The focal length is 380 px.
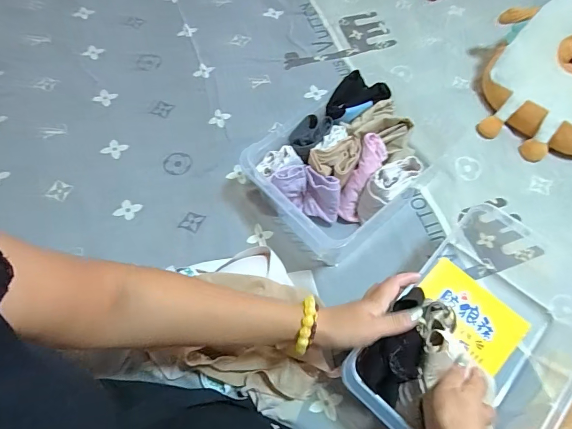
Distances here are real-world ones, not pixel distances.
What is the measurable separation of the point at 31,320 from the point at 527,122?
81.6 cm

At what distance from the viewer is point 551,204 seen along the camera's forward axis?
2.249ft

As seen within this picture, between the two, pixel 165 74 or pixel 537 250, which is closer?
pixel 537 250

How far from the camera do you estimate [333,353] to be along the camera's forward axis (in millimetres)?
562

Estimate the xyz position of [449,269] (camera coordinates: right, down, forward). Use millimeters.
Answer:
(276, 92, 630)

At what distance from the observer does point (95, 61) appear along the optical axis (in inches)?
33.77

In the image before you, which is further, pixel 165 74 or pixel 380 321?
pixel 165 74

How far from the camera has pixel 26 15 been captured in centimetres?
92.5

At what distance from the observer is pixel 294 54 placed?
85.7cm

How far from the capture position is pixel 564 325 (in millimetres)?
577

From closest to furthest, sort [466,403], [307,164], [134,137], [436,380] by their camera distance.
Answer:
[466,403]
[436,380]
[307,164]
[134,137]

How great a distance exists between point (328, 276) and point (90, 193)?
461 mm

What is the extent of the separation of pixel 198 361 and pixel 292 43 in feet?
2.33

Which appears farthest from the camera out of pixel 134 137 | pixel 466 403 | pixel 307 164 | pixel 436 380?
pixel 134 137

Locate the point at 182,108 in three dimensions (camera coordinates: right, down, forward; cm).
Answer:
(-22.1, -22.5, 80.5)

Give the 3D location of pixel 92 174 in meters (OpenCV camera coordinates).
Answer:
(-0.366, -0.076, 0.716)

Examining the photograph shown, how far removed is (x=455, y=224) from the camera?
0.67 metres

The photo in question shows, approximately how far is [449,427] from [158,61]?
0.87m

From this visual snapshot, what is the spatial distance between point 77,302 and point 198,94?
0.59 meters

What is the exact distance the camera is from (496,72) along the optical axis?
742 millimetres

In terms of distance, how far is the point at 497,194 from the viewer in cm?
69.7

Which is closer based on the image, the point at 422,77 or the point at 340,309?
the point at 340,309

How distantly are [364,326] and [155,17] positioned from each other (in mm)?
894
